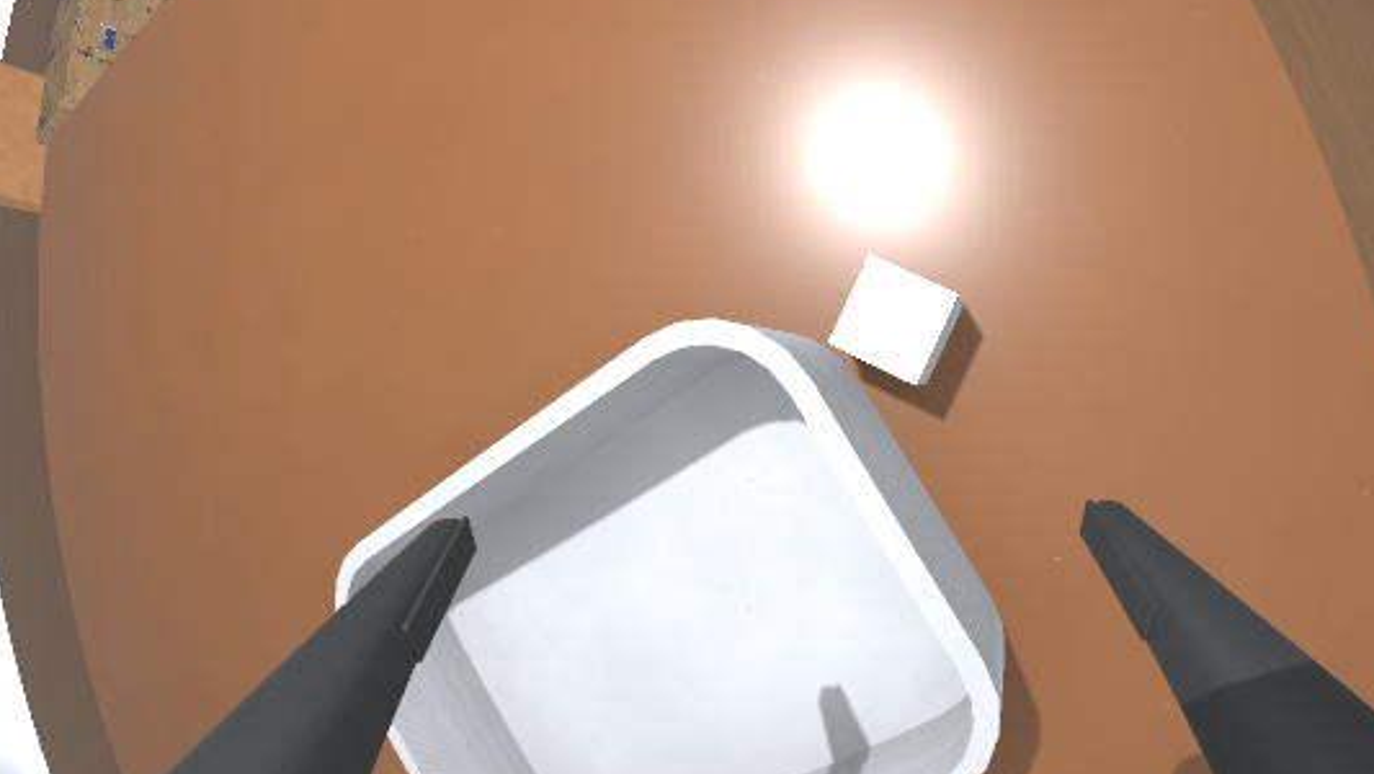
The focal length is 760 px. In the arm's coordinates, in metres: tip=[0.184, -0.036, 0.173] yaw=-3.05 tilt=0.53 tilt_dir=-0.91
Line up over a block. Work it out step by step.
Block: pixel (895, 321)
Spot straight below the gripper: (908, 448)
Error right in the image ≈ 0.001 m
Error up in the image ≈ 0.037 m
Image right, in the arm's axes = (cos(yaw), sin(yaw)) = (cos(-3.05), sin(-3.05)) = (-0.996, -0.091)
Image up, in the arm's axes = (-sin(yaw), cos(yaw)) = (0.091, -0.996)
Move = error right × image right + error up × image up = 0.001 × (-0.996, -0.091) + 0.037 × (0.091, -0.996) = (0.002, -0.037) m
New position = tip + move = (0.184, -0.036) + (0.002, -0.037) = (0.186, -0.073) m
Distance to move = √(0.002² + (-0.037)²) = 0.037 m
Lined up to begin with (within 0.02 m)? 0.037 ≥ 0.02, so no
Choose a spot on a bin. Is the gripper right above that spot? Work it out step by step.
Bin: pixel (692, 630)
Spot straight below the gripper: (908, 448)
Error right in the image ≈ -0.075 m
Error up in the image ≈ -0.064 m
Image right, in the arm's axes = (cos(yaw), sin(yaw)) = (cos(-3.05), sin(-3.05)) = (-0.996, -0.091)
Image up, in the arm's axes = (-sin(yaw), cos(yaw)) = (0.091, -0.996)
Move = error right × image right + error up × image up = -0.075 × (-0.996, -0.091) + (-0.064) × (0.091, -0.996) = (0.069, 0.071) m
New position = tip + move = (0.184, -0.036) + (0.069, 0.071) = (0.253, 0.035) m
Distance to move = √(0.069² + 0.071²) = 0.099 m
Lined up (within 0.02 m)? 0.099 ≥ 0.02, so no
